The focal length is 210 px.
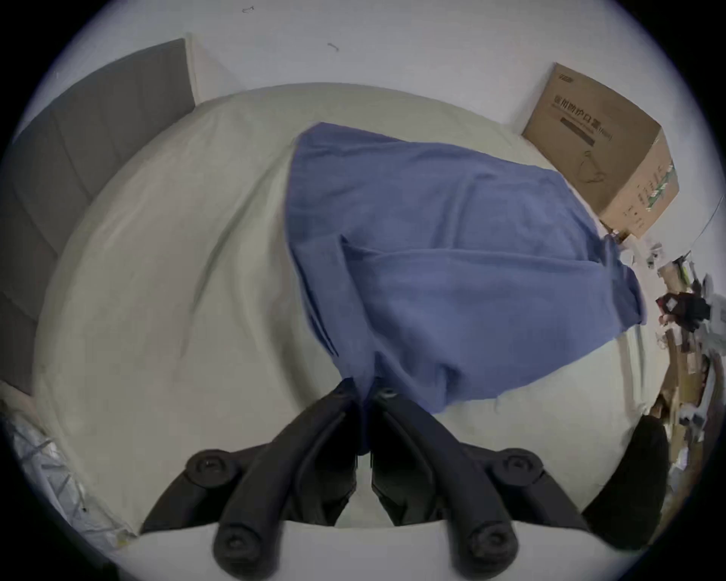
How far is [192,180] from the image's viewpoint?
0.192 m

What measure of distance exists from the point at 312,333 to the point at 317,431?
70 mm

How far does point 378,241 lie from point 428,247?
0.043 metres

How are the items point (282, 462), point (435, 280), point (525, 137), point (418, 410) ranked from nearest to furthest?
point (282, 462)
point (418, 410)
point (435, 280)
point (525, 137)

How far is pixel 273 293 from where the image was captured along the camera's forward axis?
13.7 centimetres

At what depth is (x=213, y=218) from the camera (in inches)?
6.44

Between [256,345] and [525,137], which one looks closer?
[256,345]

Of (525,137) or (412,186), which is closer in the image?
(412,186)

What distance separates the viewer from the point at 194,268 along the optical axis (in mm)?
138

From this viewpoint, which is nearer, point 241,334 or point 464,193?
point 241,334

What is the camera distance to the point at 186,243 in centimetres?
14.8

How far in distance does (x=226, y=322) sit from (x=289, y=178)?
160 mm

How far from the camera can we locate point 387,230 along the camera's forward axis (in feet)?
0.571

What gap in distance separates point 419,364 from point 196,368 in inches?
5.69

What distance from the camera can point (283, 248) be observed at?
0.154 meters

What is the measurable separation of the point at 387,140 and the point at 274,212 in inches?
8.23

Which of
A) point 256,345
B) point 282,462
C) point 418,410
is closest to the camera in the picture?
point 282,462

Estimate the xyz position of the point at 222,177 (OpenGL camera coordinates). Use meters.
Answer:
(-0.165, 0.134, -0.195)

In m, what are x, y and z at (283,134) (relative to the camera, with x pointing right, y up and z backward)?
(-0.122, 0.240, -0.257)

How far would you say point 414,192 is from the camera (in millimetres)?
208

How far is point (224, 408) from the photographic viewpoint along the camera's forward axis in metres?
0.098

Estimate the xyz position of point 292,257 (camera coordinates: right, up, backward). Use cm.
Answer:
(-5.2, 2.5, -15.0)
